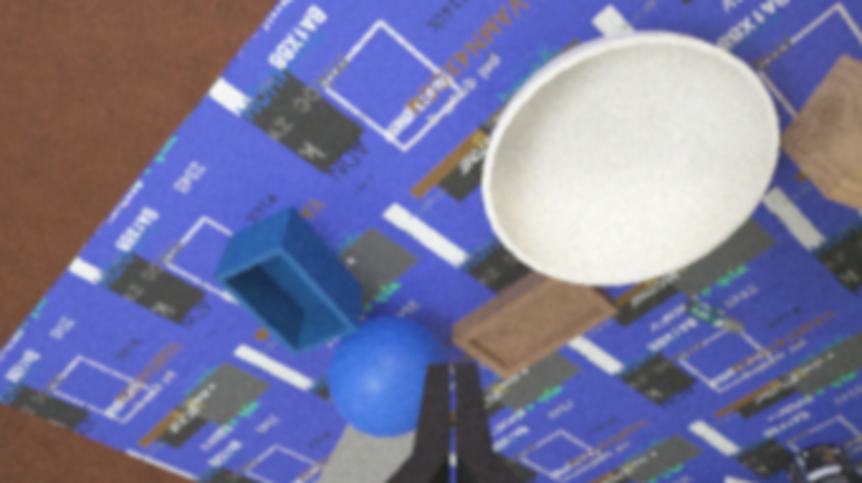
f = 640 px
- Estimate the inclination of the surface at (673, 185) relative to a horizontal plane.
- roughly 43°
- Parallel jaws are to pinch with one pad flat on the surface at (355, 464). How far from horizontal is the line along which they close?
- roughly 78°
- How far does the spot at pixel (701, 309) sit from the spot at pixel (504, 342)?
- roughly 0.13 m
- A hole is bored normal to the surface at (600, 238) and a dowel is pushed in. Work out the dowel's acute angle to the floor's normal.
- roughly 56°
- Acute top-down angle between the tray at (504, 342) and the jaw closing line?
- roughly 42°
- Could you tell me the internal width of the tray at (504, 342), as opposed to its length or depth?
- roughly 0.04 m
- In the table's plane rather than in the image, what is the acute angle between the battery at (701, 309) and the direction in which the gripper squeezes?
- roughly 30°
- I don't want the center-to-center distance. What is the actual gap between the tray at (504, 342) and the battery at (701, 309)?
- roughly 0.05 m
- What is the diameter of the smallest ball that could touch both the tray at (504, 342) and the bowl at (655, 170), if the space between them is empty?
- roughly 0.03 m
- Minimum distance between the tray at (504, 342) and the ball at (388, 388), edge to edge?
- roughly 0.01 m
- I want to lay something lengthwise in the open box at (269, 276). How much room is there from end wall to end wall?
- roughly 0.07 m
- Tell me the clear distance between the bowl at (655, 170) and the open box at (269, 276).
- roughly 0.10 m
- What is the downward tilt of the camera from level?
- roughly 51°
